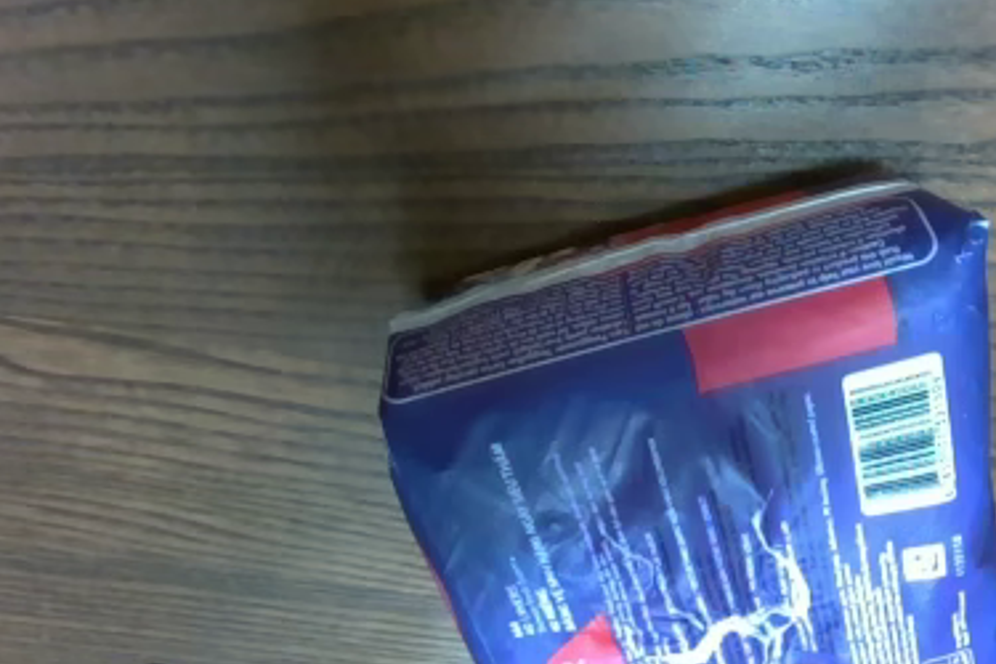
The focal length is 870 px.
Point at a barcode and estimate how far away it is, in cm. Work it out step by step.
Position in the image: (896, 394)
Opposite edges: (850, 441), (950, 428)
Apparent span = √((950 − 850)² + (441 − 428)²) = 101 px
Physical span ≈ 1.9 cm
Depth = focal length × physical span ÷ apparent span = 870 × 1.9 ÷ 101 = 16.4 cm
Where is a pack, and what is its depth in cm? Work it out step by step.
Position in the image: (683, 407)
Opposite edges: (423, 551), (988, 438)
Apparent span = √((988 − 423)² + (551 − 438)²) = 576 px
Physical span ≈ 11.5 cm
Depth = focal length × physical span ÷ apparent span = 870 × 11.5 ÷ 576 = 17.4 cm
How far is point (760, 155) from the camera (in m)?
0.195
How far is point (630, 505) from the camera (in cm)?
17.0
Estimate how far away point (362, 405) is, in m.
0.225
